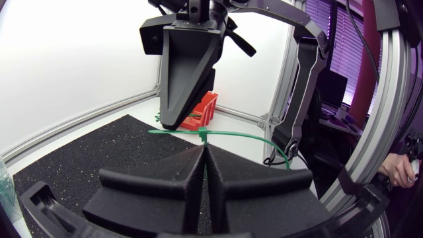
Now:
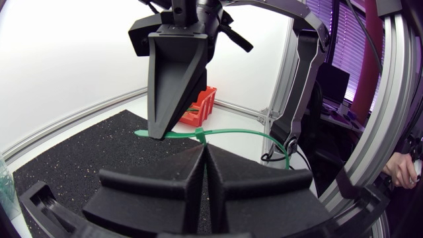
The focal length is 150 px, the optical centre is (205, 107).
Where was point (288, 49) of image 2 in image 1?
[288, 55]
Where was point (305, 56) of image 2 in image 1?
[305, 63]
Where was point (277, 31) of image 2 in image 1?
[277, 38]
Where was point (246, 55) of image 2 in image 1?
[248, 61]
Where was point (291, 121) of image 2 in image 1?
[292, 126]
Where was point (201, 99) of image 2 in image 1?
[203, 105]
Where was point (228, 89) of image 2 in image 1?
[229, 95]
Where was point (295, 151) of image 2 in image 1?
[296, 154]
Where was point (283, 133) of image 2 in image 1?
[284, 138]
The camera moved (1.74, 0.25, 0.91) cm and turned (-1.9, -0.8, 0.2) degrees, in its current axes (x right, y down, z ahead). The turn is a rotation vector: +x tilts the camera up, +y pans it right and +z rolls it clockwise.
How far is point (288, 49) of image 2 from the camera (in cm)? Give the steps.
Match in image 1: (288, 55)
Lens distortion: too large to triangulate
Depth by eye ≈ 59.4 cm
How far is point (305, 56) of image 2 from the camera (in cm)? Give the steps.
Match in image 1: (305, 63)
Lens distortion: too large to triangulate
Depth by eye ≈ 28.4 cm
